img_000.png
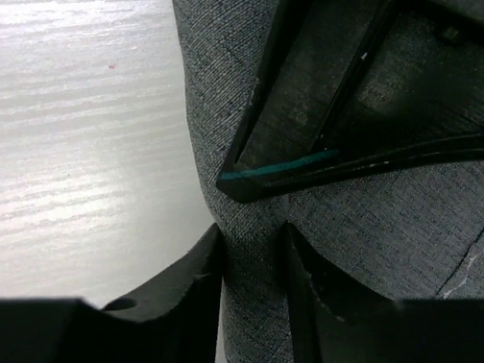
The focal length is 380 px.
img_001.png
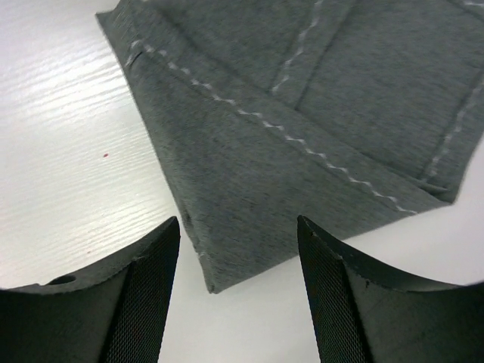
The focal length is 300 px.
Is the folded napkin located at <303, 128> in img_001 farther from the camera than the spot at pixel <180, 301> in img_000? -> Yes.
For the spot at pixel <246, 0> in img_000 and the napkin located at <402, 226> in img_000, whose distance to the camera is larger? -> napkin located at <402, 226> in img_000
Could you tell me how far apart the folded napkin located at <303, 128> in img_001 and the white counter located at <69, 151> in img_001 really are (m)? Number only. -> 0.186
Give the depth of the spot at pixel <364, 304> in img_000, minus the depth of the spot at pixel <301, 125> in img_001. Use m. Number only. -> -0.165
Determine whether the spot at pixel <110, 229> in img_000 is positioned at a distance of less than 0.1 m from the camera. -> No.
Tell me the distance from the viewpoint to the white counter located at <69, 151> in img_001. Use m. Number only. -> 0.230
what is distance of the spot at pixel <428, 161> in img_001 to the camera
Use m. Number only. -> 0.266
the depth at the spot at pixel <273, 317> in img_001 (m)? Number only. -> 0.276
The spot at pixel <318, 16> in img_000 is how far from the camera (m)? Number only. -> 0.096
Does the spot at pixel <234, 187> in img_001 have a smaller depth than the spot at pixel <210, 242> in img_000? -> No.
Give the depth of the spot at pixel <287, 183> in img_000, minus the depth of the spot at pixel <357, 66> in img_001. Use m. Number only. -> -0.123
